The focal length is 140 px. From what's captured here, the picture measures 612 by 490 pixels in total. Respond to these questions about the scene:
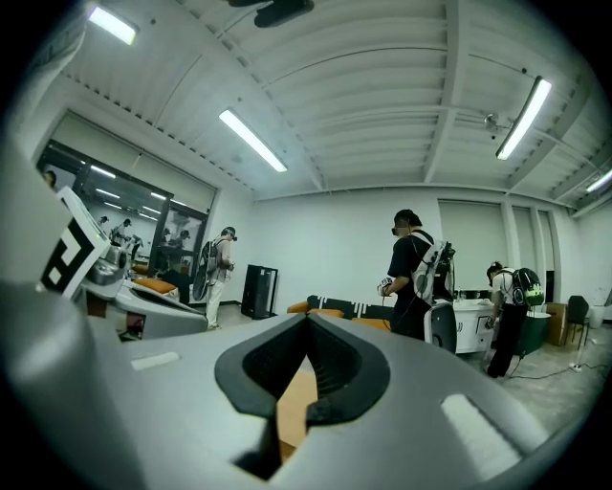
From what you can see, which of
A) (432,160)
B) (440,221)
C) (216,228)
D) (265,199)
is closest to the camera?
(432,160)

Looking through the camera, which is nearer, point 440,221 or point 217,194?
point 440,221

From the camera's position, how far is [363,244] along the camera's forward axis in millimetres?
2283

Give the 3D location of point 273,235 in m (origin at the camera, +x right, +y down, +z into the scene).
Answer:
(-0.769, -0.158, 3.076)

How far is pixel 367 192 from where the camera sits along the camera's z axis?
241.5 cm

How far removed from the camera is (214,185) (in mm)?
2604

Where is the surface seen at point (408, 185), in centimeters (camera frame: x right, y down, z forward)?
(164.3, -95.1, 199.6)

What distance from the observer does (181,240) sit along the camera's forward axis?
89.82 inches

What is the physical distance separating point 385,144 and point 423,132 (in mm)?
515

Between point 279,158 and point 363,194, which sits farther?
point 363,194

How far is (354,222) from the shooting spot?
2.42 m

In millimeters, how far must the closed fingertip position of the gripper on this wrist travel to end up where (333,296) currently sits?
2407

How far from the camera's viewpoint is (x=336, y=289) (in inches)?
91.70

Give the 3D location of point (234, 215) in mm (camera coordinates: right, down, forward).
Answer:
(-1673, -622, 3043)

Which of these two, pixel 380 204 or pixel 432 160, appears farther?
pixel 380 204

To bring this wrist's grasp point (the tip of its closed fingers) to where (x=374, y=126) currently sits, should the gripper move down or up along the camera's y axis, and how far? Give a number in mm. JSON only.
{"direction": "up", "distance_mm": 1447}

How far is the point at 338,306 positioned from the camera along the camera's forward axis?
218.2 cm

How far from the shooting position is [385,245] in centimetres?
213.2

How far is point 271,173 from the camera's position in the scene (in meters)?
2.64

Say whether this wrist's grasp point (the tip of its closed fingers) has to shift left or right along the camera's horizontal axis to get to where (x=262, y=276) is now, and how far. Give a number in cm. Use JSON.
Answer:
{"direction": "left", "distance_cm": 86.4}

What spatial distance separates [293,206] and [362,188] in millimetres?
1456

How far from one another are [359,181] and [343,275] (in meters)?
1.67

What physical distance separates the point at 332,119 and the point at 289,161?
3.459 ft

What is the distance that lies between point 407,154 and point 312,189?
1.79m

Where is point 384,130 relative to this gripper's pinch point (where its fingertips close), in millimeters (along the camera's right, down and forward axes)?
(940, -1428, 1271)

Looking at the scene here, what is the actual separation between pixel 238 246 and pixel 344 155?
2862 mm

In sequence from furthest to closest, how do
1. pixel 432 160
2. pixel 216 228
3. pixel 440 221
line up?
pixel 216 228
pixel 440 221
pixel 432 160
